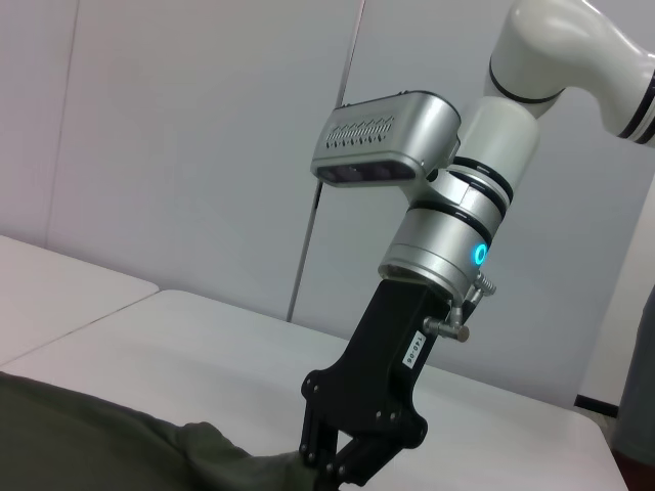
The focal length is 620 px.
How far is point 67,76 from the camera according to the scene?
820 mm

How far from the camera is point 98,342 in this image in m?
0.645

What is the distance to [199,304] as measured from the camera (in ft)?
2.675

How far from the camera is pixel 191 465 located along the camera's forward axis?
0.455 meters

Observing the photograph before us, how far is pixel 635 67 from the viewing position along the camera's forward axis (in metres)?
0.399

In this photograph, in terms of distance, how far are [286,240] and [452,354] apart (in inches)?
10.18

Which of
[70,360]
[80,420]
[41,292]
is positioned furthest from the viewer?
[41,292]

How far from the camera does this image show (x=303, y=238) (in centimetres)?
80.5

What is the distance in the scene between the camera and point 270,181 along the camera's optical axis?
79.8cm

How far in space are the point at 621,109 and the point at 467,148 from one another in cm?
10.5

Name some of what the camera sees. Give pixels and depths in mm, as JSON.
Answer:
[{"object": "plain pale grey wall", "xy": [183, 133], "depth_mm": 808}, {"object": "dark skirting strip", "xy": [595, 405], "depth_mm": 2227}]

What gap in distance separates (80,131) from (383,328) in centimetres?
61.6

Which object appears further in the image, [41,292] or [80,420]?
[41,292]

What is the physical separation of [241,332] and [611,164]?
47.6 centimetres

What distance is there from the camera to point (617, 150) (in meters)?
0.722

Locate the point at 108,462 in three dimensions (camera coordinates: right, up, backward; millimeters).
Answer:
(-151, -152, -448)

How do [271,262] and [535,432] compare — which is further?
[271,262]

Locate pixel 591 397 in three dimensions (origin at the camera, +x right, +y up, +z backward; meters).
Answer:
(0.948, -0.521, -2.212)
